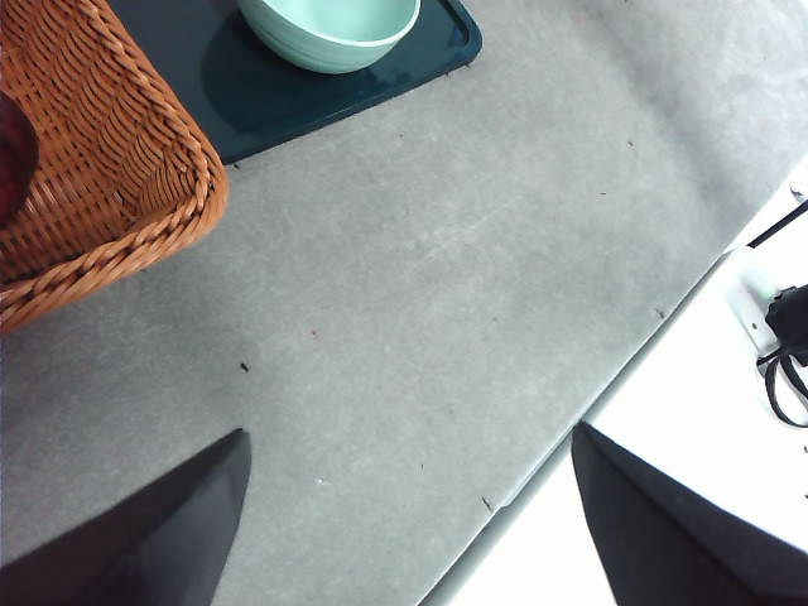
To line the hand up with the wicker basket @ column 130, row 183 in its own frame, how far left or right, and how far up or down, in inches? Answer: 5.7 inches left, then 1.0 inches up
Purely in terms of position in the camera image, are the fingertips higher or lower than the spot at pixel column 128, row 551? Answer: higher
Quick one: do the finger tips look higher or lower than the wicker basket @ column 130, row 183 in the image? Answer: lower
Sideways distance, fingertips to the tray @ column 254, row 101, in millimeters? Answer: 101 millimeters left
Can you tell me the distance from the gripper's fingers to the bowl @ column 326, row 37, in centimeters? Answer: around 29.1 centimeters
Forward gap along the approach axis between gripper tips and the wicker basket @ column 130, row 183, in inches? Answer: around 7.5 inches
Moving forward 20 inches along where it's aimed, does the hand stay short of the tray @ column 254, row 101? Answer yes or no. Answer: no
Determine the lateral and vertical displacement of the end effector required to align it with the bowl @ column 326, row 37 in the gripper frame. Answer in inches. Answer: 2.1 inches left, then 3.9 inches up
